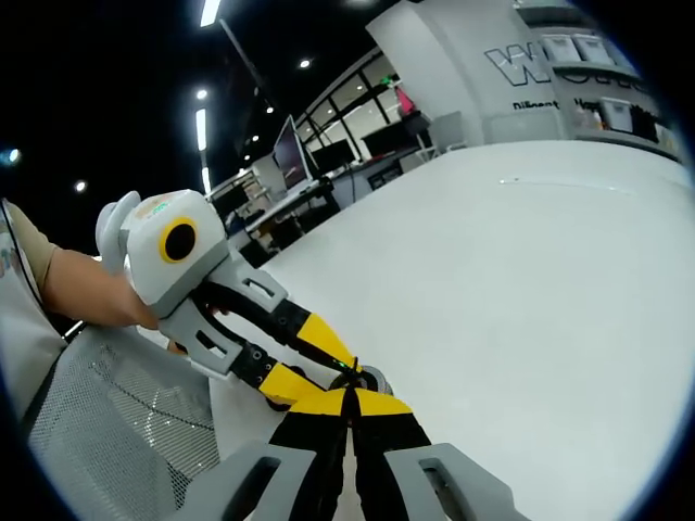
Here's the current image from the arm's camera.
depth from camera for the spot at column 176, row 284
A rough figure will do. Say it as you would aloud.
Eleven centimetres

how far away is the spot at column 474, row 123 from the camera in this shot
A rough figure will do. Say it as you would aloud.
One hundred fifty-one centimetres

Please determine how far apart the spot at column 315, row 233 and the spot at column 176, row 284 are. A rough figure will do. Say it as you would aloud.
Forty-eight centimetres

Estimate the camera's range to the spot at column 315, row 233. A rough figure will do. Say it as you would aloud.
Fifty-eight centimetres

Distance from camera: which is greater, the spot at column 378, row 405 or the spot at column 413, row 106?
The spot at column 413, row 106

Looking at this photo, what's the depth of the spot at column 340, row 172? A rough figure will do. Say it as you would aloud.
Two hundred thirty-nine centimetres

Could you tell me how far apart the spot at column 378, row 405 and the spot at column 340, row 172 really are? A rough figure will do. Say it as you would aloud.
Two hundred sixty centimetres

